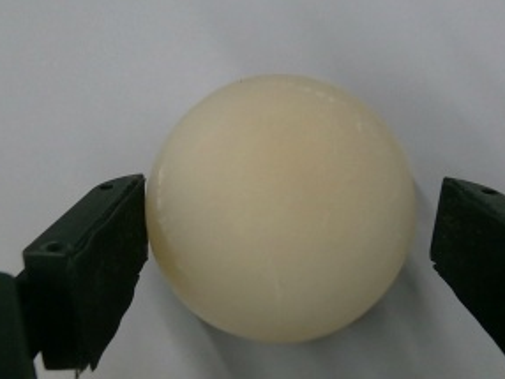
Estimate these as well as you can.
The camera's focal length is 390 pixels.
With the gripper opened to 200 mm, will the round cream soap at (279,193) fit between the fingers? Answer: yes
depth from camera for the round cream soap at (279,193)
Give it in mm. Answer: 91 mm
